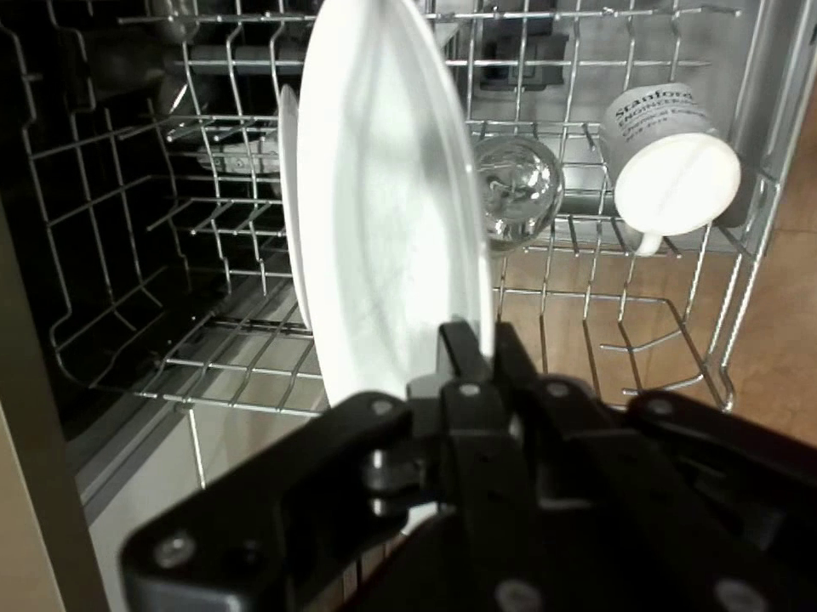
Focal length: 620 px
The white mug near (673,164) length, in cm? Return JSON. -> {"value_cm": 12}
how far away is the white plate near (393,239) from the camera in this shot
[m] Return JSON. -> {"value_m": 0.19}
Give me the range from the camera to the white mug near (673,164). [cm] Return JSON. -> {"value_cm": 43}
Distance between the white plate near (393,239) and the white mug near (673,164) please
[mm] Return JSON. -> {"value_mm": 321}
